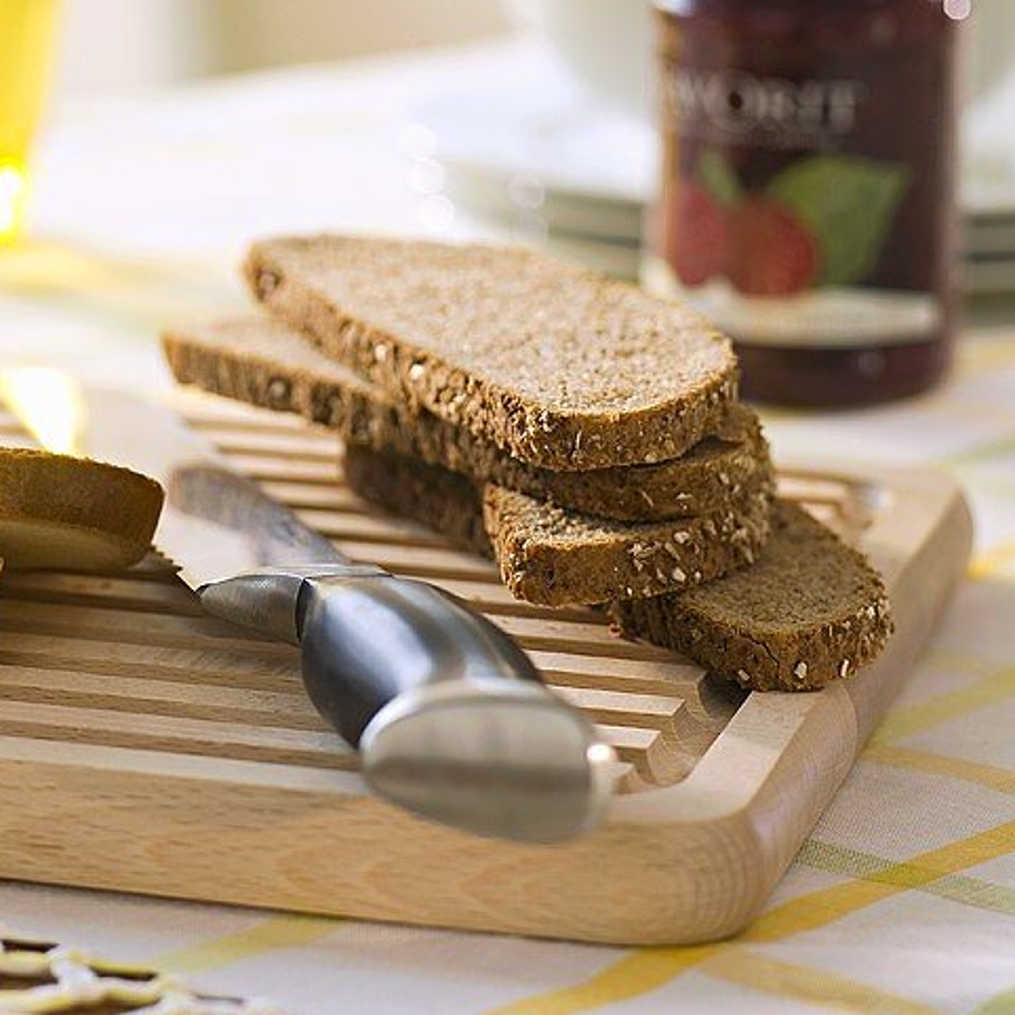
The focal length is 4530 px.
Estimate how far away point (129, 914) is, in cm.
77.3
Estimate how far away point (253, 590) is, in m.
0.824
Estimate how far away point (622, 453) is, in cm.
83.6
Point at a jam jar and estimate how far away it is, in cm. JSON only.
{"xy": [811, 140], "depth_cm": 101.1}
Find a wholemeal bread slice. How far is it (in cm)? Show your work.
Location: (453, 445)
Edges: (165, 352), (763, 506)
Span in pixels = √((763 - 165)² + (506 - 352)²) = 618 px
Physical span ≈ 12.2 cm
Depth = focal length × physical span / span in pixels = 4530 × 12.2 / 618 = 89.4 cm
